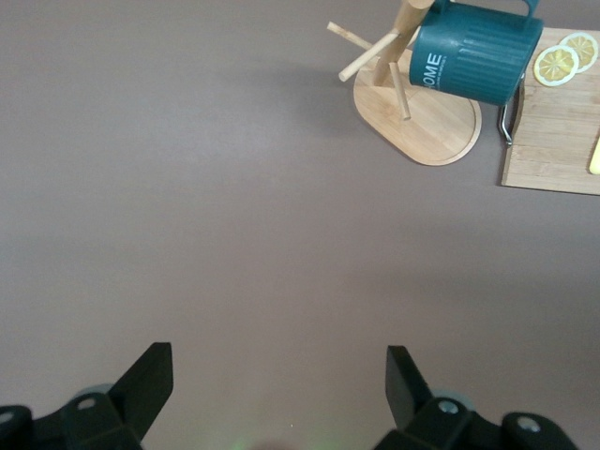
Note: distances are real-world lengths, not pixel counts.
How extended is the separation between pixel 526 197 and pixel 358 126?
0.302 metres

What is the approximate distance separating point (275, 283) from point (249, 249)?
0.250 feet

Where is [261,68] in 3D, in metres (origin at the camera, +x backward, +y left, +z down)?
(-0.604, 0.070, -0.267)

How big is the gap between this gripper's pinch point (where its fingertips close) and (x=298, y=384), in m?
0.570

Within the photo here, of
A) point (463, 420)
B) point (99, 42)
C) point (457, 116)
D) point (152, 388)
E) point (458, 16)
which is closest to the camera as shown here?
point (463, 420)

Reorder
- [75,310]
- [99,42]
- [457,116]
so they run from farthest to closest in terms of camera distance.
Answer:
1. [75,310]
2. [99,42]
3. [457,116]

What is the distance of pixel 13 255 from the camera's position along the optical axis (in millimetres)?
694

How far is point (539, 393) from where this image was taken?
648 millimetres

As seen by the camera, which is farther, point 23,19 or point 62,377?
point 62,377

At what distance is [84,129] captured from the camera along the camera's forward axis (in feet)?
2.114

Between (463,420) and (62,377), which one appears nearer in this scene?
(463,420)

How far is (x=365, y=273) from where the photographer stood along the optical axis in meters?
0.641

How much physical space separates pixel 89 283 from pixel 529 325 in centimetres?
80.9

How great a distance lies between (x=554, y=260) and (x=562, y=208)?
8.8 centimetres

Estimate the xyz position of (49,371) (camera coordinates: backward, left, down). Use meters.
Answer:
(-0.727, 0.512, 0.288)

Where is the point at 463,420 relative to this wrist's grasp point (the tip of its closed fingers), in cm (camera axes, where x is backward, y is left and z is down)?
(6.5, -5.5, -0.9)

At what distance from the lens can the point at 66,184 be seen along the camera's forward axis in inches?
26.10

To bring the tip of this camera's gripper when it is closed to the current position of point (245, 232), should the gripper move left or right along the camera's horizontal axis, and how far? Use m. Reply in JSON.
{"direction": "left", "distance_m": 0.092}

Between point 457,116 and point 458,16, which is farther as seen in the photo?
point 457,116

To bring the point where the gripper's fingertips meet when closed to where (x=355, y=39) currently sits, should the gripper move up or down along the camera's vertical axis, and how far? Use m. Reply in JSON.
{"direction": "up", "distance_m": 0.301}

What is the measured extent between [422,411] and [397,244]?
536mm

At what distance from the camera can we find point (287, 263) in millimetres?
651

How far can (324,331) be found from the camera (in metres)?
0.664

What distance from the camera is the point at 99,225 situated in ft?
2.197

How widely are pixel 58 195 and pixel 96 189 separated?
76mm

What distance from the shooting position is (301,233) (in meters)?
0.640

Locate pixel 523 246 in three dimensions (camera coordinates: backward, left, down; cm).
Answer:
(-61.0, -37.3, 2.9)
